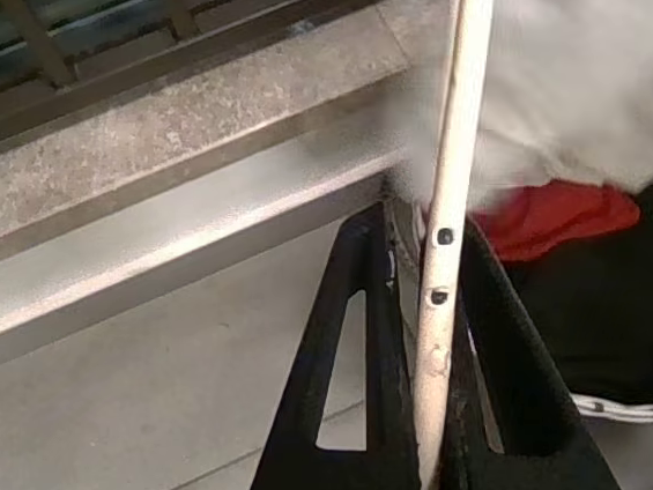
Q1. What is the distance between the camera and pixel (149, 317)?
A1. Around 98.2 cm.

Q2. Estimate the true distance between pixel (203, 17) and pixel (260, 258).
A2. Around 34.9 cm.

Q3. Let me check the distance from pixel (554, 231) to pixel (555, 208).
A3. Around 1.9 cm.

